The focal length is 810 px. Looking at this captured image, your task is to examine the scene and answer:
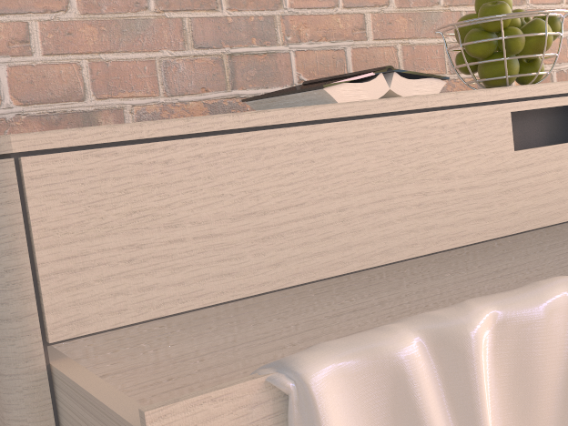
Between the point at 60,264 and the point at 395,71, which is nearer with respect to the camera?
the point at 60,264

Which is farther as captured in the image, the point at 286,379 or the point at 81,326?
the point at 81,326

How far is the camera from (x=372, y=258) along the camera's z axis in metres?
0.77

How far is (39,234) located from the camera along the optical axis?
625 mm

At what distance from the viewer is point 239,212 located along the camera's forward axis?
70 centimetres

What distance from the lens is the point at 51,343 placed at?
2.10 feet

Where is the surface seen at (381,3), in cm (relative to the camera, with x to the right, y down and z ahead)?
(16, -35, 132)

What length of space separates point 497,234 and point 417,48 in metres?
0.59

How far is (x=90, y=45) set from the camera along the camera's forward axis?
110cm

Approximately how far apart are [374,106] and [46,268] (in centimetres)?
33

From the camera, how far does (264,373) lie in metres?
0.49

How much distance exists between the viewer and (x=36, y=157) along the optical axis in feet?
2.04

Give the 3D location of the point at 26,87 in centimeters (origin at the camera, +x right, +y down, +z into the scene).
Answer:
(-33, -16, 106)

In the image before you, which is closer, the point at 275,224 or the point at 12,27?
the point at 275,224

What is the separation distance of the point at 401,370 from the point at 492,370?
0.29 ft

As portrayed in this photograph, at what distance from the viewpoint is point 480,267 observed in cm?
103

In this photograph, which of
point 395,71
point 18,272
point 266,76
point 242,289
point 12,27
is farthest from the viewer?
point 266,76

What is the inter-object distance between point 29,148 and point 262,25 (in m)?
0.66

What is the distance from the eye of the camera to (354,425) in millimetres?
501

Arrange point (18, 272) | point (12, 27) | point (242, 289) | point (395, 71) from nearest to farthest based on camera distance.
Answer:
1. point (18, 272)
2. point (242, 289)
3. point (395, 71)
4. point (12, 27)

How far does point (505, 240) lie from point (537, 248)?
0.20 feet

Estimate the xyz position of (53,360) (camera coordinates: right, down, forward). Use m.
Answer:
(-0.18, 0.11, 0.65)

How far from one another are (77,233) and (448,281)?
52cm
